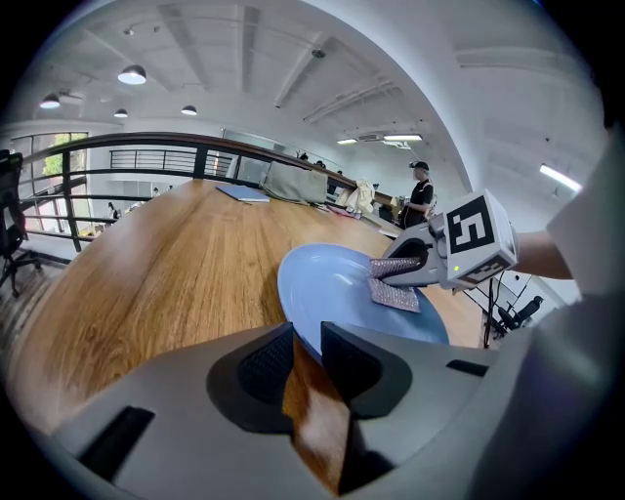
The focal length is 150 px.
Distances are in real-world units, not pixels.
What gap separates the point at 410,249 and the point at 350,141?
623.9cm

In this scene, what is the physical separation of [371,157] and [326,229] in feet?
19.263

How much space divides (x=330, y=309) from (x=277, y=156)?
0.904 metres

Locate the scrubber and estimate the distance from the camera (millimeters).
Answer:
[396, 292], 213 millimeters

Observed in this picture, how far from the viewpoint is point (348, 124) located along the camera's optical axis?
158.59 inches

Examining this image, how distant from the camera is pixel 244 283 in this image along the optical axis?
16.7 cm

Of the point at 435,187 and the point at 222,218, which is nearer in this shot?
the point at 222,218

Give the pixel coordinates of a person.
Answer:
(421, 196)

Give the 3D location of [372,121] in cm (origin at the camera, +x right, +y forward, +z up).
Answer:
(182.3, 329.4, 378.8)

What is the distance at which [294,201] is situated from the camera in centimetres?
69.8

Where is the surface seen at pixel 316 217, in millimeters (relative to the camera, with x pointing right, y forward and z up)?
(27, 591, 136)

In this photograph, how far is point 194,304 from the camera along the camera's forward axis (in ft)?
0.390

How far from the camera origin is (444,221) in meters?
0.136

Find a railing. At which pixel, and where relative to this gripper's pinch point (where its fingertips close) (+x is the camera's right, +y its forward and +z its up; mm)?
(195, 147), offset (-653, 492, 634)

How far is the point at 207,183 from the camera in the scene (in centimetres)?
56.9

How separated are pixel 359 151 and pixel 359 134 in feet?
3.022

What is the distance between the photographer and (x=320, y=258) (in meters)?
0.240

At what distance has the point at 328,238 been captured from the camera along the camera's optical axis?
15.99 inches

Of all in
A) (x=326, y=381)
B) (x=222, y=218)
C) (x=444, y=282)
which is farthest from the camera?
(x=222, y=218)

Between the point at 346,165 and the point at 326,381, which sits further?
the point at 346,165
